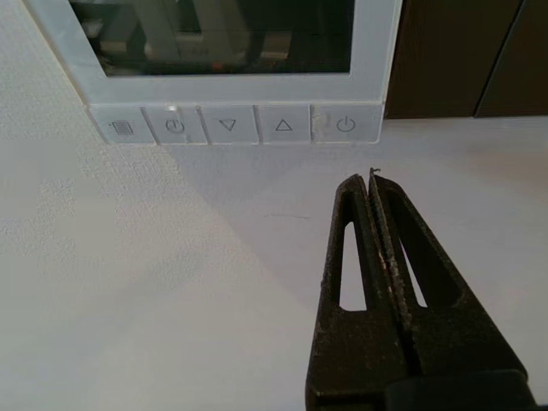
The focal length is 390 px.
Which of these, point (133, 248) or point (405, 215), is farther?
point (133, 248)

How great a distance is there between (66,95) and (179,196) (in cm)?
6.1

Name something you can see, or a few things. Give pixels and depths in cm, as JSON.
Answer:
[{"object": "power button", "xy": [346, 125], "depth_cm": 11.4}, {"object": "buttons", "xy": [230, 125], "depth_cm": 11.8}]

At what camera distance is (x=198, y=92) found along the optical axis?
0.110 m

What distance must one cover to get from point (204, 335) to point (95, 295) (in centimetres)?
9.2

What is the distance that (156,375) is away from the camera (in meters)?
0.410

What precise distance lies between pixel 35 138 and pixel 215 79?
9.0 centimetres

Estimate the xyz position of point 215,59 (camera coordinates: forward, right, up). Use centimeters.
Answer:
(10.2, -1.5, 3.7)

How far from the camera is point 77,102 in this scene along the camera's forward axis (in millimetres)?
141

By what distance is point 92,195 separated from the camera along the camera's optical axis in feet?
0.605

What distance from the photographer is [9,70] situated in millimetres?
132

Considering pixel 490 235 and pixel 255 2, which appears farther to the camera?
pixel 490 235

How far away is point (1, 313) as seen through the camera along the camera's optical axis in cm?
30.1

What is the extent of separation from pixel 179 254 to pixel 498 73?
17.8cm

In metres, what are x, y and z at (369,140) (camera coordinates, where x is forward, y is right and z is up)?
(0.118, 0.029, 0.020)

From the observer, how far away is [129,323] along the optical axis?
0.308 metres

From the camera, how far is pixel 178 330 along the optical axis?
0.316m

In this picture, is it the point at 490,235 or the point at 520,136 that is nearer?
the point at 520,136
